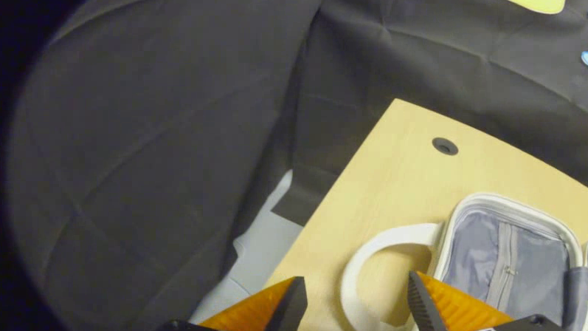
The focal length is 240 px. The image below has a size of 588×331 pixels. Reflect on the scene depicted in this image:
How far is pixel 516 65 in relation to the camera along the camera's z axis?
429mm

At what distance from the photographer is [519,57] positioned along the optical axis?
40.8cm

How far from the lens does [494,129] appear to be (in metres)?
0.570

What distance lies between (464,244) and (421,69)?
68.6 cm

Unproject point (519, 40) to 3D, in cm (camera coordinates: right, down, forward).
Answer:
(65.1, -49.1, 37.7)

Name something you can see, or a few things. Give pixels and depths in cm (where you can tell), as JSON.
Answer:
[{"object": "desk", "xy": [393, 183]}, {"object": "suitcase", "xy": [511, 271], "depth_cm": 17.0}]

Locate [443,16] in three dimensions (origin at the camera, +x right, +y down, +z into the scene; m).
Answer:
(0.431, -0.578, 0.510)

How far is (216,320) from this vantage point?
82 millimetres

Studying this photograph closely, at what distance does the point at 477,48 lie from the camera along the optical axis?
49.4 centimetres

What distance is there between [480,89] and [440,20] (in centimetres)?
30.2

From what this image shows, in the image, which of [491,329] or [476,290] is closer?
[491,329]

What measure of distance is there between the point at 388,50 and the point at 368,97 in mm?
217

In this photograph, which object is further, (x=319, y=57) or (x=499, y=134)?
(x=319, y=57)

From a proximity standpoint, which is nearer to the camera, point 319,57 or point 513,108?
point 513,108

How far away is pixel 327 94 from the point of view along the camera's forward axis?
0.920 m

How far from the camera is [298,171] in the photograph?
3.847 feet

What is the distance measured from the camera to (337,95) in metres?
0.895

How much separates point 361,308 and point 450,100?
76.0 centimetres
